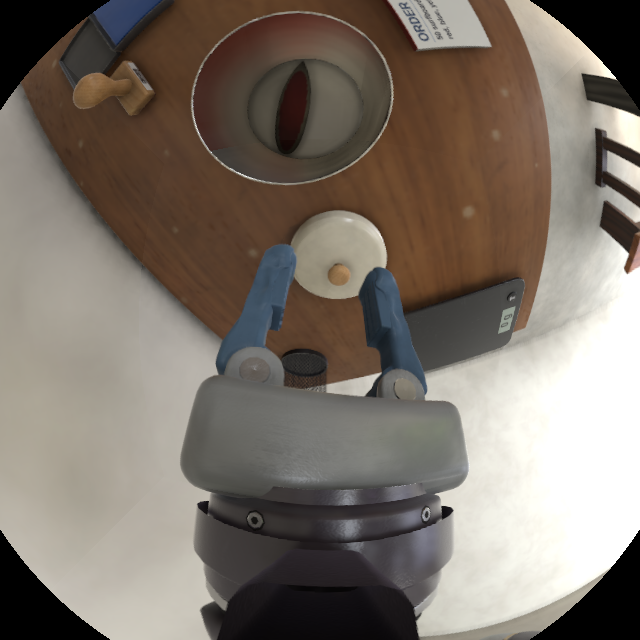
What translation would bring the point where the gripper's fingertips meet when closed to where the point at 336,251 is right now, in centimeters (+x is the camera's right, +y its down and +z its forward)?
(1.0, -3.9, 8.7)

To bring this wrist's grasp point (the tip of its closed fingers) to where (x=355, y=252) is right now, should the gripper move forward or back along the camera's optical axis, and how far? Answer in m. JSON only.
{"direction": "forward", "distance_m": 0.088}

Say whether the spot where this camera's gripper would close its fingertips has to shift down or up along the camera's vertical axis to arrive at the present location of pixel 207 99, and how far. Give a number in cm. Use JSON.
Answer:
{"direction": "up", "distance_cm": 9.4}

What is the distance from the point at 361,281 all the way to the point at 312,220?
8.0 centimetres

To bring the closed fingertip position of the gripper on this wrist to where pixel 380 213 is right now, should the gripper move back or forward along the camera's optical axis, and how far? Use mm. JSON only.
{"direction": "forward", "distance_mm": 81}

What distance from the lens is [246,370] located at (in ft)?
0.210

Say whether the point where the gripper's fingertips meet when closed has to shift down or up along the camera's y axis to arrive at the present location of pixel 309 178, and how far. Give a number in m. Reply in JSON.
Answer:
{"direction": "up", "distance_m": 0.048}

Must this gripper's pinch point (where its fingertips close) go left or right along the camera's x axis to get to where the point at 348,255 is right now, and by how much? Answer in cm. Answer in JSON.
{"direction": "right", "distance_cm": 2.2}

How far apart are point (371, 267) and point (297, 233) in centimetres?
8.0

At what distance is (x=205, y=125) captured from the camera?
0.080m

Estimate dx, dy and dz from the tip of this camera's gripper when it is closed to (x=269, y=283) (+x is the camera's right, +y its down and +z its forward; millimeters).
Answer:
(-26, 9, -27)

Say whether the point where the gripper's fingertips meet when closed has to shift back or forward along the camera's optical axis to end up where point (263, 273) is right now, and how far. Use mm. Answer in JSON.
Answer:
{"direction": "back", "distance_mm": 23}

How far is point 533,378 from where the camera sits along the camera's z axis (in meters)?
1.403

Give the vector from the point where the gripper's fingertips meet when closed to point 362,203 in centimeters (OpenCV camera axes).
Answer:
(3.5, -8.5, 7.4)

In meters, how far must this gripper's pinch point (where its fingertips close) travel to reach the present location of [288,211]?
0.120

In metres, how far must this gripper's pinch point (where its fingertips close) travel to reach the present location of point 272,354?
0.064

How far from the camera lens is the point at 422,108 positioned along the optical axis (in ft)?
0.394

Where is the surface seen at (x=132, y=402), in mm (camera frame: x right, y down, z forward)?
(-216, 95, 192)

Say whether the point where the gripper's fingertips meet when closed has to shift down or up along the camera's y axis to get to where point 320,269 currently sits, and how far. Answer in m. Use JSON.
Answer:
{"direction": "up", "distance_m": 0.025}

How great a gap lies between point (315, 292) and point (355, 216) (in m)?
0.093
